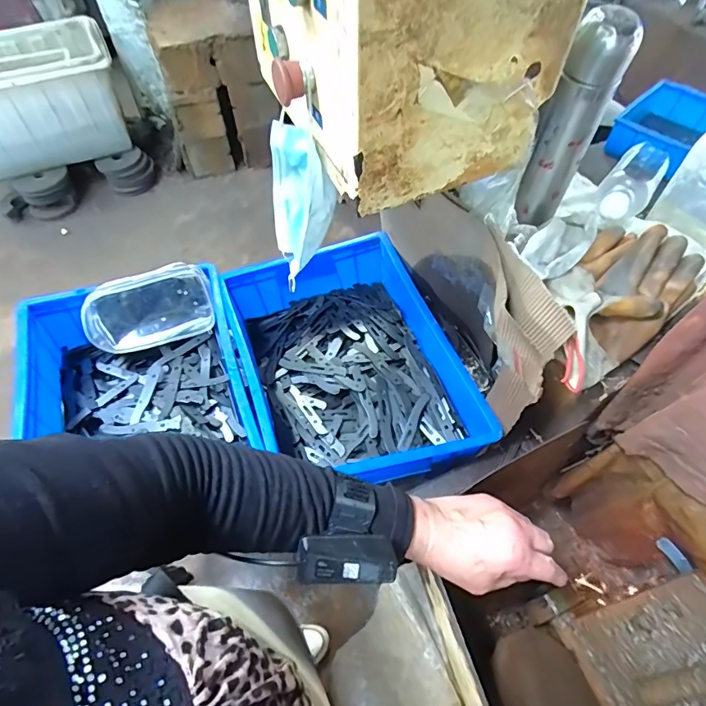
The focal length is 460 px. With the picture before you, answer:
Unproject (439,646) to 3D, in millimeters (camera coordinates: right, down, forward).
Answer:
(93, 316, 495)

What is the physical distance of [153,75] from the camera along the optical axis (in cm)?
225.1

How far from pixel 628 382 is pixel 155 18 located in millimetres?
2211

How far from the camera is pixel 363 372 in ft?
2.39

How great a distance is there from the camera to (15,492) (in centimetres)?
21.2

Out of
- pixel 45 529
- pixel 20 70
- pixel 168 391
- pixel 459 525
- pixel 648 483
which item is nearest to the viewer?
pixel 45 529

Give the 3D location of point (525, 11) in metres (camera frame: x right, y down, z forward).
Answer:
(0.130, -0.258, 0.347)

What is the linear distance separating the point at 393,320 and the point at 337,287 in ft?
0.45

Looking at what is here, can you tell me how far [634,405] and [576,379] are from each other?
81 millimetres

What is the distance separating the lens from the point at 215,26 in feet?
6.45

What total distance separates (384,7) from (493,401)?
1.499ft

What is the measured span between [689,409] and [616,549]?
27.4cm

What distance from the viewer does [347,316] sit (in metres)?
0.82

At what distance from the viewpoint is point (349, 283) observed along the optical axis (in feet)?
2.84

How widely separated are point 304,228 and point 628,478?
1.440ft

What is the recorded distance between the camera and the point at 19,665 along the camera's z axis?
0.17 metres

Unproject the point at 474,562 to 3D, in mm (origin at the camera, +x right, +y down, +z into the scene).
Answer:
(104, 178, 390)

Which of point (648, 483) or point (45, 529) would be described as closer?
point (45, 529)

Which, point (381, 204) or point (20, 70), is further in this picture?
point (20, 70)

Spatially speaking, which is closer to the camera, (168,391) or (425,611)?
(425,611)

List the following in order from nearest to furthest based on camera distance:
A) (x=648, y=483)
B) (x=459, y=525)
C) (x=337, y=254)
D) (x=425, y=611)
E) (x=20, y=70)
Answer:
(x=459, y=525) < (x=648, y=483) < (x=425, y=611) < (x=337, y=254) < (x=20, y=70)

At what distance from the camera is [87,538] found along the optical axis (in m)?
0.23

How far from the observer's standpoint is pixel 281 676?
9.10 inches
